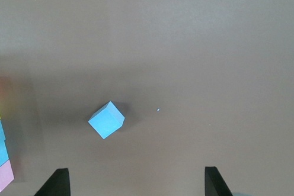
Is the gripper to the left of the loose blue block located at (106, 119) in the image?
nope

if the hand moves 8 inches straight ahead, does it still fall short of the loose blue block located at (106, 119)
yep

